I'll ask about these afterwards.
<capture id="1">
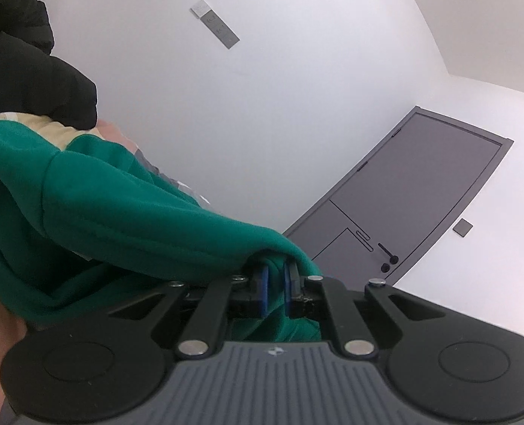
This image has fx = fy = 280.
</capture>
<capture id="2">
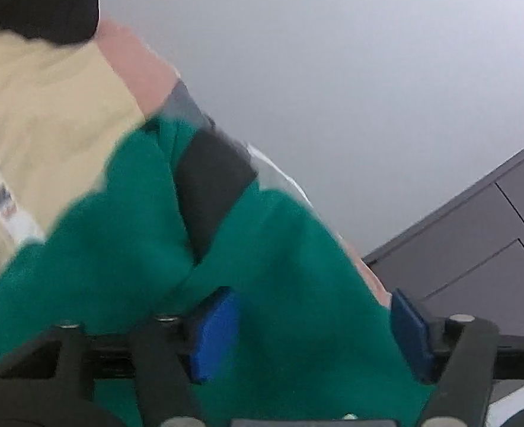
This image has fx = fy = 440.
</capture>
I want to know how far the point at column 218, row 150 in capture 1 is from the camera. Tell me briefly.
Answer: Close to 5.8 feet.
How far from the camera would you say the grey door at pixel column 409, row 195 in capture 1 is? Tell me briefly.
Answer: Roughly 5.4 feet.
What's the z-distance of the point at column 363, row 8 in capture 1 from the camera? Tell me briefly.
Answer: Somewhere near 5.0 feet.
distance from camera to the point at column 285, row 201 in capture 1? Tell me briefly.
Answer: Around 6.9 feet.
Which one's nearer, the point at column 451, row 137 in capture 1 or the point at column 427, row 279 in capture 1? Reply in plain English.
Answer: The point at column 427, row 279 in capture 1, by the look of it.
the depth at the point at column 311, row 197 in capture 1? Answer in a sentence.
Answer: I'd say 7.0 feet.
